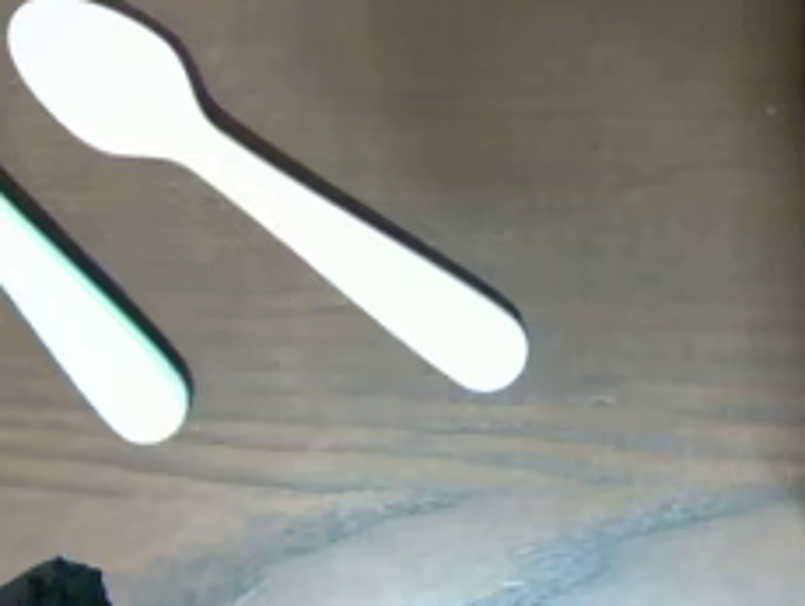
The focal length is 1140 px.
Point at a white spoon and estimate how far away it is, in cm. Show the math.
Pixel: (103, 64)
Edge pixels: (16, 18), (523, 356)
Size in the image = sqrt((523 - 16)^2 + (356 - 18)^2) = 609 px
True size: about 16.4 cm
Distance = focal length * true size / size in the image = 1140 * 16.4 / 609 = 30.7 cm
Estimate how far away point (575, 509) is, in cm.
29.9
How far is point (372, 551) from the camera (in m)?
0.299
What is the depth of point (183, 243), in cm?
30.4
